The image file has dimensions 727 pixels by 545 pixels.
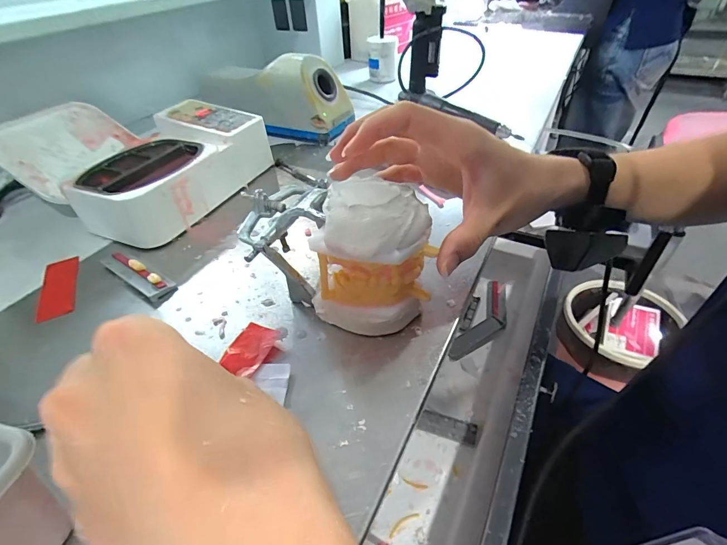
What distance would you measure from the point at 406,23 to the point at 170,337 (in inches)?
36.11

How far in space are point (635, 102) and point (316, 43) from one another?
103.1 cm

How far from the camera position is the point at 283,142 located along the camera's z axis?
0.527 metres

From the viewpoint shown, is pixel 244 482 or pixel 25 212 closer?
pixel 244 482

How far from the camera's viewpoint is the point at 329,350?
0.249 metres

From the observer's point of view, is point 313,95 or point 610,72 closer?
point 313,95

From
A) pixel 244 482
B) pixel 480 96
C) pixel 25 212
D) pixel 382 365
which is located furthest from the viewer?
pixel 480 96

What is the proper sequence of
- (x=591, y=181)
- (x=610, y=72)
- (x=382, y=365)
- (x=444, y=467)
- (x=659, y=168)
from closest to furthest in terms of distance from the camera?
(x=382, y=365) → (x=591, y=181) → (x=659, y=168) → (x=444, y=467) → (x=610, y=72)

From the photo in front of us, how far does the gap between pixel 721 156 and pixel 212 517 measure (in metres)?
0.431

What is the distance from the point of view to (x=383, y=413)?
0.217 metres

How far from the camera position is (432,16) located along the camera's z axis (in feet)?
1.791

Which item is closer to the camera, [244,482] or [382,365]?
[244,482]

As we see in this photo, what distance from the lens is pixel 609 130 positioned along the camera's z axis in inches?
48.76

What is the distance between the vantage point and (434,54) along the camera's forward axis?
574 millimetres

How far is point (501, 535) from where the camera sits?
24.4cm

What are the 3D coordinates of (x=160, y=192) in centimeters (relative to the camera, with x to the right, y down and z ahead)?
(-18.0, -7.1, 33.1)

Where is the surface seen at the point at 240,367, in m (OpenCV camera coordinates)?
(-0.077, 0.059, 0.235)

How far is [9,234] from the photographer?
1.268 ft

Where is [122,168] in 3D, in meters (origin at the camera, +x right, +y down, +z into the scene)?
(-0.232, -0.100, 0.362)

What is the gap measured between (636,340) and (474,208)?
90.8cm

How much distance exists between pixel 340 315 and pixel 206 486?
15.9 centimetres

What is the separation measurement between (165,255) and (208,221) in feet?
0.197

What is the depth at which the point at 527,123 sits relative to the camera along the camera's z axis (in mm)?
1095
